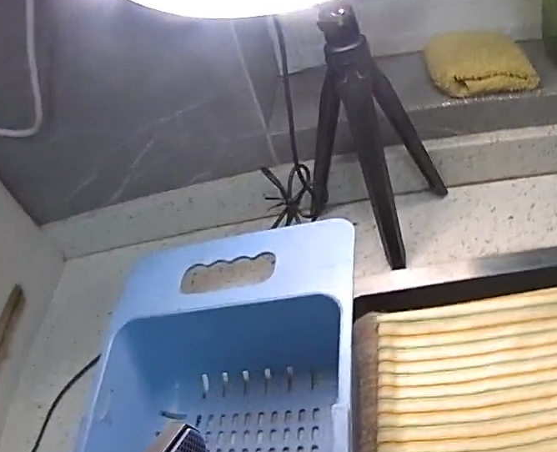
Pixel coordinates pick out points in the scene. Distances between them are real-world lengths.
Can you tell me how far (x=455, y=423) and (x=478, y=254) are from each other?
6.76 inches

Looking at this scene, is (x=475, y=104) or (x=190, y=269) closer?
(x=190, y=269)

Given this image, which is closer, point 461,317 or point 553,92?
point 461,317

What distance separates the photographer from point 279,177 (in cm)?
48.8

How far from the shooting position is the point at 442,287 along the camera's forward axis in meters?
0.385

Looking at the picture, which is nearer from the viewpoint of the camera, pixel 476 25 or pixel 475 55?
pixel 475 55

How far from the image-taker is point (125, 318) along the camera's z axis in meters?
0.357

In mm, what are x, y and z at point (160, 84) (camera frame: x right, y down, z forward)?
(-108, -123, 434)

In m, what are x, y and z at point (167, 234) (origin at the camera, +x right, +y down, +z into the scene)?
(-0.119, 0.007, 0.536)

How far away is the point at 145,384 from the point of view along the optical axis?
1.192 ft

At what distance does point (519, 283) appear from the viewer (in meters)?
0.365

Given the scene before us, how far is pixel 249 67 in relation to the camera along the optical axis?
16.77 inches

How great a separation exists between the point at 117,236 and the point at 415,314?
35.1 cm

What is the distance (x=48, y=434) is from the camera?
40.6 cm

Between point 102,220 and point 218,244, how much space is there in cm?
21.9

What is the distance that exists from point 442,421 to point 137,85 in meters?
0.364

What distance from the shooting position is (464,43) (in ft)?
1.426

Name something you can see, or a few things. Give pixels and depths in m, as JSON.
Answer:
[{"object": "yellow sponge", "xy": [481, 62], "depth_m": 0.407}]
